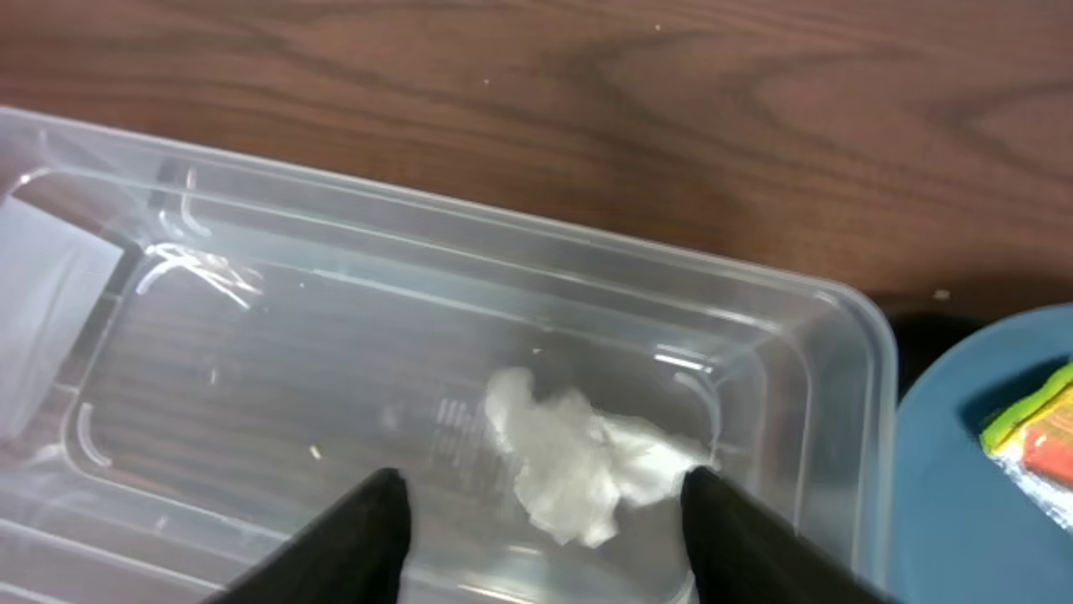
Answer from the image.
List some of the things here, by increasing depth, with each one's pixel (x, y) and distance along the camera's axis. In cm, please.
1. blue plate: [963, 532]; 22.5 cm
2. white paper piece: [54, 272]; 23.0 cm
3. clear plastic container: [220, 346]; 25.9 cm

